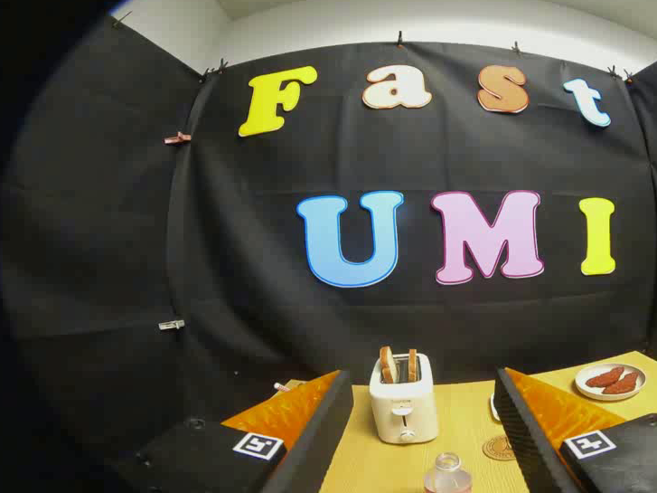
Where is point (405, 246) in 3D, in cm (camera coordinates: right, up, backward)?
(21.0, 0.0, -79.7)

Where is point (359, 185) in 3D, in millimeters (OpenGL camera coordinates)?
(82, 200, -839)

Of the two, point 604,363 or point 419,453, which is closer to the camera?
point 419,453

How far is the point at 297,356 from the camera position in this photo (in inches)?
33.33

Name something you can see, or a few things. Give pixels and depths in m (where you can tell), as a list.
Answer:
- bottle (448,487)
- white plate (610,382): 0.393 m
- white toaster (404,408): 0.438 m
- coaster (498,448): 0.357 m

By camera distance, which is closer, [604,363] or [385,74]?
[604,363]

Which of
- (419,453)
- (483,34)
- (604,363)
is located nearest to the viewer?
(419,453)

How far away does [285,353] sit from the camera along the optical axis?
2.822ft

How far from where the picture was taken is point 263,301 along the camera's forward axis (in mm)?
872

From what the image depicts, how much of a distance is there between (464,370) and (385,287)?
37.5 centimetres

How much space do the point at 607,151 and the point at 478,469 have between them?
121.4cm

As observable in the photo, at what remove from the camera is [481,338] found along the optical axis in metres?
0.73

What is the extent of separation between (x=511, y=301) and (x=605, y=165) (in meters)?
0.69

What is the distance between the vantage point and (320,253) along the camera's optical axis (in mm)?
846

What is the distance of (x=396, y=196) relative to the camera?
81.2cm

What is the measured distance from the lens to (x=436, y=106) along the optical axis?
815mm

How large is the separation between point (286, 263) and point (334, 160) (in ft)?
1.22

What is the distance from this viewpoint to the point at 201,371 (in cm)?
91.5
